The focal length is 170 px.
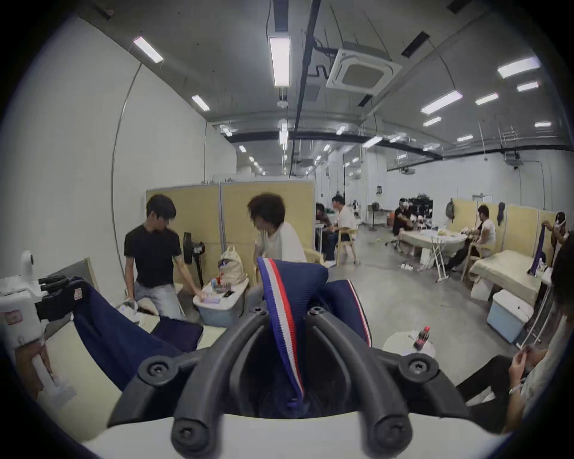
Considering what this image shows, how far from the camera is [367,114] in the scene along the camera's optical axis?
4743 mm

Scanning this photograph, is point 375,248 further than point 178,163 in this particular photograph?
Yes

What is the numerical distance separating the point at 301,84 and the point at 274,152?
3.64 metres

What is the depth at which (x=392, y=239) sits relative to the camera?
4245mm

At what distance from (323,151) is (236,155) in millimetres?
3497

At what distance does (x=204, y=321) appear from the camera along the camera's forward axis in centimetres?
134.9

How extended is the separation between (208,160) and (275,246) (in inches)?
130.13

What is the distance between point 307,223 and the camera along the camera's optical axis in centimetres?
167.3

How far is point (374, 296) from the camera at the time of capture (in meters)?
1.90

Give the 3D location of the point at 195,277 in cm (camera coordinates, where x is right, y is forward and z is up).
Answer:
(-104.2, 171.0, -54.6)

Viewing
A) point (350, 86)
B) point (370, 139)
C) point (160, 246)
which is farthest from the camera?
point (370, 139)

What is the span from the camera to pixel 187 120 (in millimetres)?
2355

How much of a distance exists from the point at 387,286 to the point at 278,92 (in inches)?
254.01

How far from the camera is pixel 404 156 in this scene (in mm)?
6167

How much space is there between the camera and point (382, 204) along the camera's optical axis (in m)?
6.58

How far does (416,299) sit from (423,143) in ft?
25.75

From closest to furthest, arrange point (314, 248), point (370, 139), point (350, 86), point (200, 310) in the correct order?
1. point (200, 310)
2. point (314, 248)
3. point (350, 86)
4. point (370, 139)

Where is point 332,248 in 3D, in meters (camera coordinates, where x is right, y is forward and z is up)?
(0.833, 3.007, -0.340)

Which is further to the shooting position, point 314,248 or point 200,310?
point 314,248

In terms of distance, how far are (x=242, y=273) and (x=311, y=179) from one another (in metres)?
1.20

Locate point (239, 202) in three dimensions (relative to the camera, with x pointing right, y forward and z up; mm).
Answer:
(-496, 1724, 286)

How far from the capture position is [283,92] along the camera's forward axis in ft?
15.49

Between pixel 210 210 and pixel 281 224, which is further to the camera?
pixel 210 210
